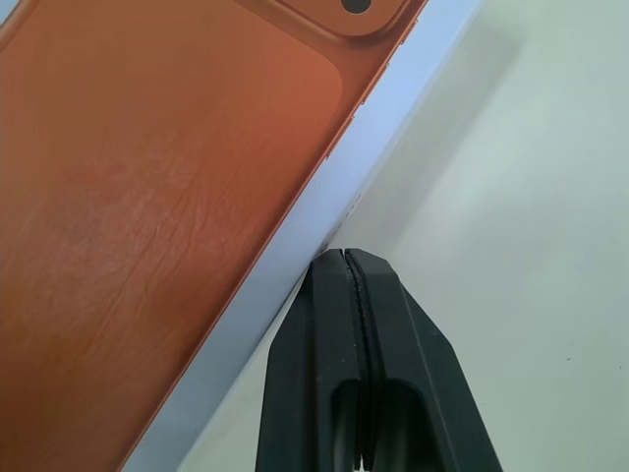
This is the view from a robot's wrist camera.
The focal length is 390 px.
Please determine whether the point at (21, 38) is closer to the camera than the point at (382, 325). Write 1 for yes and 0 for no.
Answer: 0
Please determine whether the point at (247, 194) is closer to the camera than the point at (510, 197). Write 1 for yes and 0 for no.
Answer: 1
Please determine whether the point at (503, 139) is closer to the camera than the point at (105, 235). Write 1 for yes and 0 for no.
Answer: 0
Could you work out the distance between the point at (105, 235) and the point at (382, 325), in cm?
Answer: 6.3 centimeters.
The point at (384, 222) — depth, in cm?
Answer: 13.2 centimeters.
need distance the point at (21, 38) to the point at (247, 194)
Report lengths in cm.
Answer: 6.3 centimeters.
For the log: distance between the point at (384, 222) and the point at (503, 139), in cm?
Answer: 5.4 centimeters.
